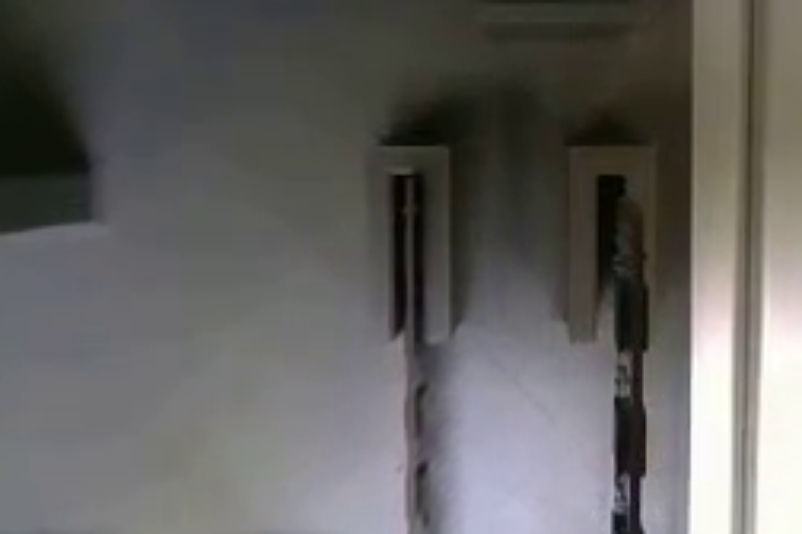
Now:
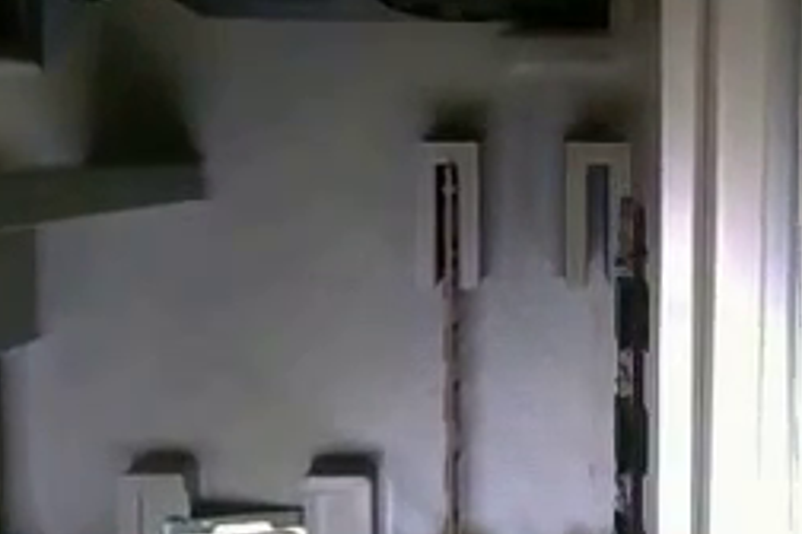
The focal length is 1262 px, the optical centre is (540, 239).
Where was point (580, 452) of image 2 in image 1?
out of view
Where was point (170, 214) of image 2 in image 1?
[49, 241]
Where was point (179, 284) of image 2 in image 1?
[63, 331]
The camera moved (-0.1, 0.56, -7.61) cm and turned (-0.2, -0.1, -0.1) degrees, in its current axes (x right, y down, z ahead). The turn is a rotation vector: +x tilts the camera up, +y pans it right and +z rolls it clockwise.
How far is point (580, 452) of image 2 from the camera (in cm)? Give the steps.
Same point in image 1: out of view, so can't triangulate
Estimated depth: about 32.6 cm
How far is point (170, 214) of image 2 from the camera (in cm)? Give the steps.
Same point in image 1: (49, 241)
Lens distortion: small
Corrected for the turn = (49, 241) rotated by (0.2, 0.1, 0.1) degrees = (52, 236)
Shift in x = 52 - 170 = -118 px
Pixels from centre = 52 - 540 = -488 px
Depth = (focal length * move right - pixels from centre * move ahead) / shift = (1262 * (-0.1) - (-488) * (-7.61)) / (-118) = (-126.2 - 3713.68) / (-118) = -3839.88 / (-118) = 32.5 cm
